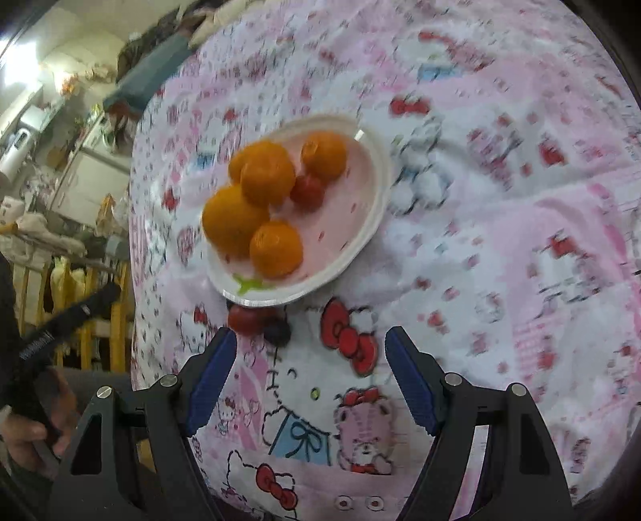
Q: If I'm looking through this camera, how far away is pixel [402, 258]?
A: 15.5 cm.
Q: how much behind pixel [458, 199] is pixel [120, 379]
A: 16.8 cm.
Q: At what distance from the camera does pixel [388, 156] appear?
A: 16.0 cm.
Q: What's the z-distance of pixel [181, 362] from the camera?
A: 22.9 cm.
Q: From where the camera stands, is pixel [306, 330] or pixel [140, 394] closer?
A: Pixel [140, 394].
